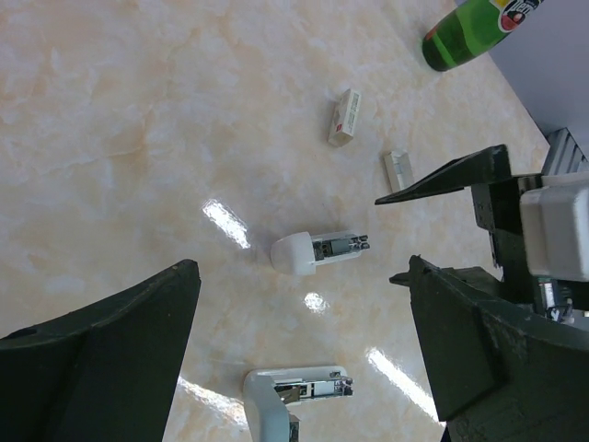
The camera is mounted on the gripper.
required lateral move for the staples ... right
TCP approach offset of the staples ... 25 cm
